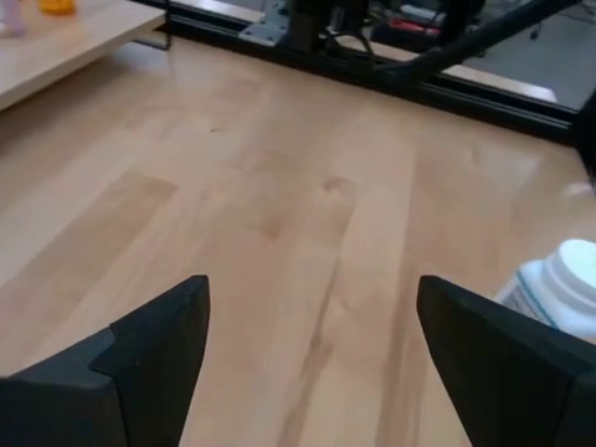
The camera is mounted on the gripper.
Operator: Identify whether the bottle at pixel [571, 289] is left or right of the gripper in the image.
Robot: Right.
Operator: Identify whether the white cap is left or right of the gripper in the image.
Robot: Right.
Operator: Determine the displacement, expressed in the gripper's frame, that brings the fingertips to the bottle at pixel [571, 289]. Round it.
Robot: Move 14 cm to the right, 4 cm down and 9 cm forward.
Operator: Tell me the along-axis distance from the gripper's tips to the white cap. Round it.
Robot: Around 9 cm to go.
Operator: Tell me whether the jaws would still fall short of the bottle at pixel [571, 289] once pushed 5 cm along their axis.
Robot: yes
